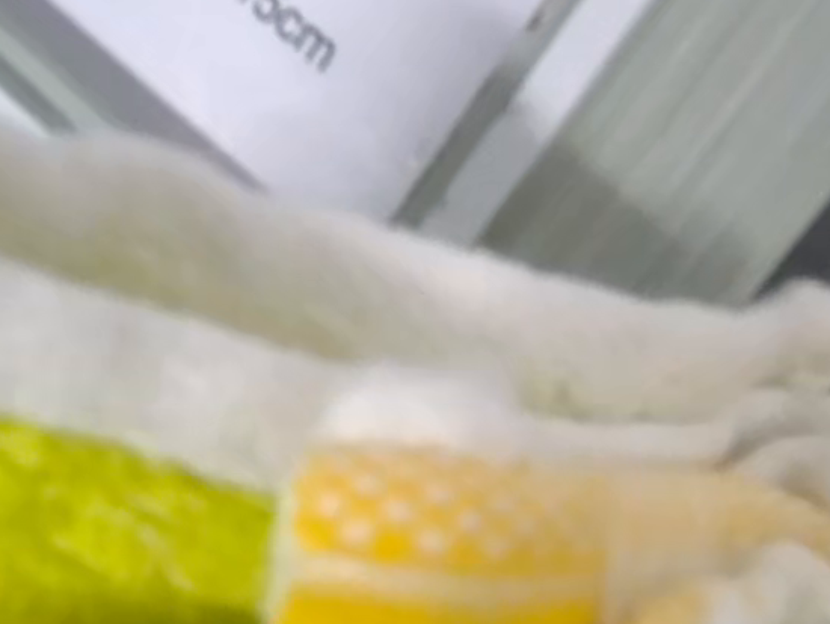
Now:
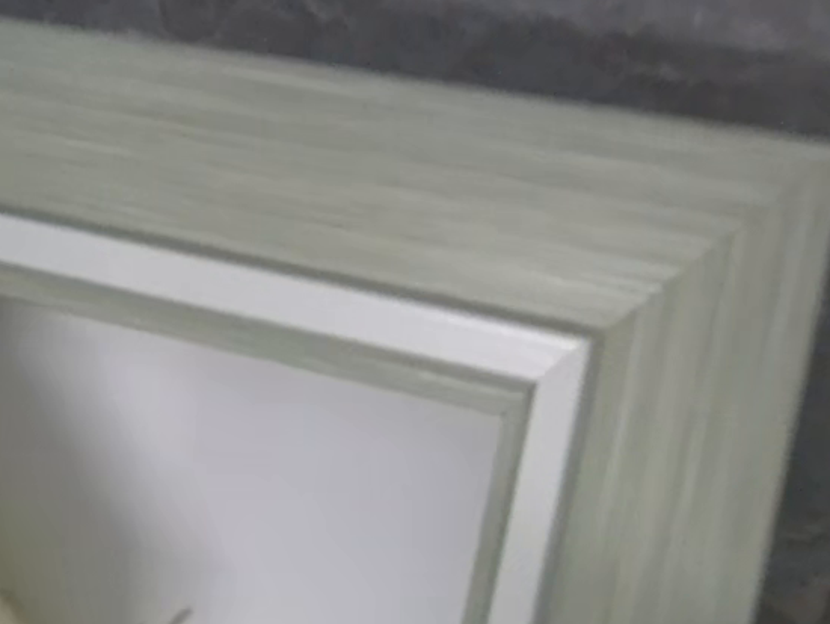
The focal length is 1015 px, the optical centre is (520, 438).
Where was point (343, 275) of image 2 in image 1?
out of view
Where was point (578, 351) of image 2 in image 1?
out of view
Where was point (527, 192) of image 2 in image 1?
out of view
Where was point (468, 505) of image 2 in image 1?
out of view
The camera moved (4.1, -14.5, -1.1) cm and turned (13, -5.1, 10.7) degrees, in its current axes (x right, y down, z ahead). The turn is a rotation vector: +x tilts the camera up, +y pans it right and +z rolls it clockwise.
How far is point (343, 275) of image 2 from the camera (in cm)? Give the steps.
In image 1: out of view, so can't triangulate
Estimated depth ≈ 9.6 cm
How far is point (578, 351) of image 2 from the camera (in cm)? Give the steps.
In image 1: out of view, so can't triangulate
Estimated depth ≈ 9.1 cm
